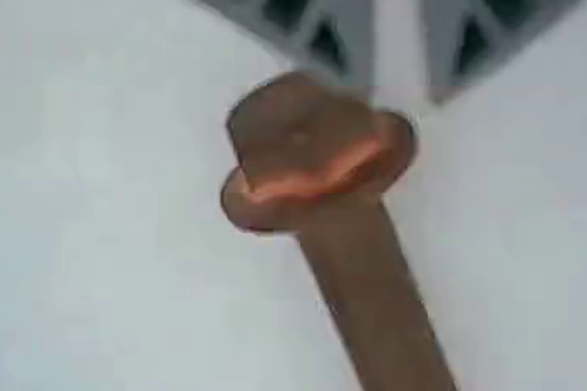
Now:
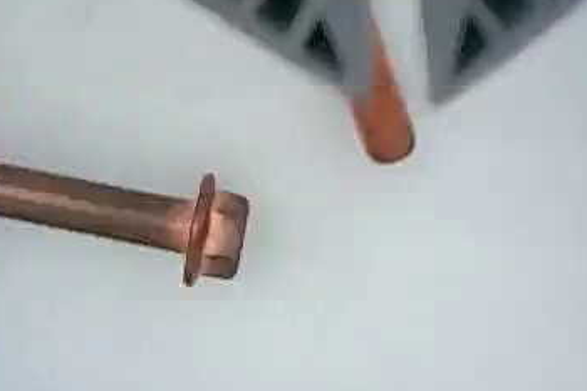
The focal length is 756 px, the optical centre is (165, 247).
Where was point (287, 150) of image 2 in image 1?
out of view
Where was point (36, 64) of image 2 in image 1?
out of view
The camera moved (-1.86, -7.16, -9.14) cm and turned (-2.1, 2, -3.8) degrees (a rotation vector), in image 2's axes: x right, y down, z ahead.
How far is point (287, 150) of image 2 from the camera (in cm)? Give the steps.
In image 1: out of view, so can't triangulate
Depth by eye ≈ 25.3 cm
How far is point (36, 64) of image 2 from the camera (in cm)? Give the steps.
In image 1: out of view, so can't triangulate
Depth by eye ≈ 26.0 cm
